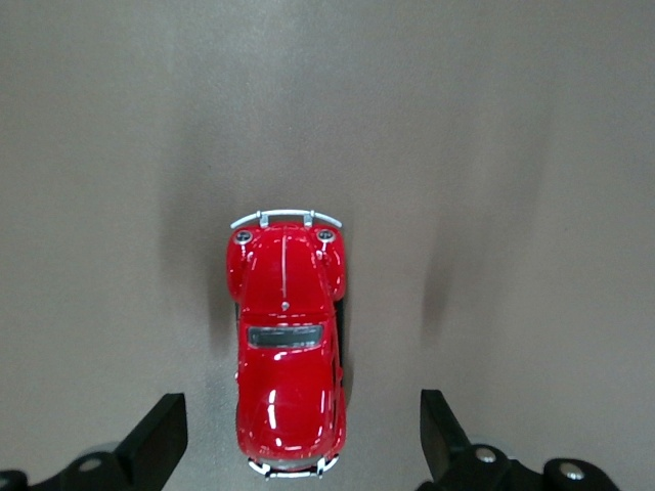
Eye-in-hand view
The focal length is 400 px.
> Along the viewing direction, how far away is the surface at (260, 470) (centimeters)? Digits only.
17.2
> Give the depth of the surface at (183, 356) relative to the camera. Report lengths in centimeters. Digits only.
17.0
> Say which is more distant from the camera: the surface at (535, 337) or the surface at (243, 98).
surface at (535, 337)
